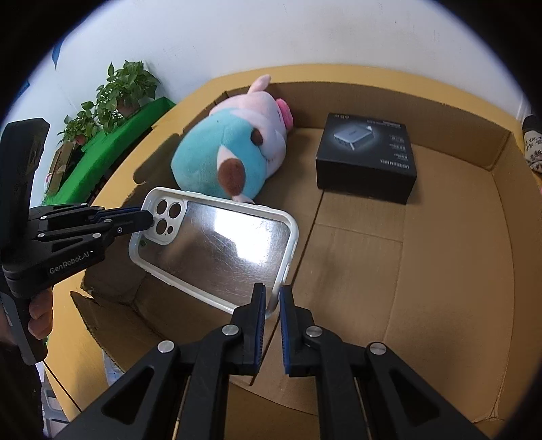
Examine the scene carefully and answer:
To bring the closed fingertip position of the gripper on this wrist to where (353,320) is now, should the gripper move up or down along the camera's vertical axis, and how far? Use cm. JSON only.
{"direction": "down", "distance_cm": 3.3}

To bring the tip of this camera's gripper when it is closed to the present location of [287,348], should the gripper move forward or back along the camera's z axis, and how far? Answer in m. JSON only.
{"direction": "back", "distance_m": 0.058}

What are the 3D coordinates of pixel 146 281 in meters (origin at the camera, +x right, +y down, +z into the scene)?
(-0.152, 0.056, 0.213)

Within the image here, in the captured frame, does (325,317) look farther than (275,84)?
No

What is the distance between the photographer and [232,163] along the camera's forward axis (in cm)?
14.0

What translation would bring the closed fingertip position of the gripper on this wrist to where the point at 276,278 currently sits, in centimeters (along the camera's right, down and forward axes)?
(0.1, -0.9, 0.2)

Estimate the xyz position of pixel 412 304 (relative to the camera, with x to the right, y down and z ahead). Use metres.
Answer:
(0.119, 0.059, 0.140)

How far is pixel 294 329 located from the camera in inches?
3.18

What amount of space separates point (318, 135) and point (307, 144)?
26mm

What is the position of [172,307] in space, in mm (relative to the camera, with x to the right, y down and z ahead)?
(-104, 76, 189)

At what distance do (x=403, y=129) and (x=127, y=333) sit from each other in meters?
0.36

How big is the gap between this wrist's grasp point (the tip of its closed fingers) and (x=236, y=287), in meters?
0.03

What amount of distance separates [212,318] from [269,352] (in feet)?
0.20

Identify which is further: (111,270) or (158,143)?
(158,143)

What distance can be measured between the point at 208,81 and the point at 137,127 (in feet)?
1.44

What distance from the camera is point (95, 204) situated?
15.01 inches

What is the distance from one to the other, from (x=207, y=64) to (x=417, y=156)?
0.91 meters

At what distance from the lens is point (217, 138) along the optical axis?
0.518 ft

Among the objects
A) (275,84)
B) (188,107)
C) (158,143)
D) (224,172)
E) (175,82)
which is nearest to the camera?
(224,172)

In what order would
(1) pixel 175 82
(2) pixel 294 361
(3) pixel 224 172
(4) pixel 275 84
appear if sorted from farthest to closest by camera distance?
(1) pixel 175 82, (4) pixel 275 84, (3) pixel 224 172, (2) pixel 294 361

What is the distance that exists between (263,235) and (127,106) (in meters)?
1.18

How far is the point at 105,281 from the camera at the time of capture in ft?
0.56

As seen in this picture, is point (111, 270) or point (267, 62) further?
point (267, 62)

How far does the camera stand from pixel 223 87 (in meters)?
0.57

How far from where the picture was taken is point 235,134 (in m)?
0.16

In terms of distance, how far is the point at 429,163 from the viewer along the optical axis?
20.5 centimetres

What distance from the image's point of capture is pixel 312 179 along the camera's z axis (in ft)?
0.76
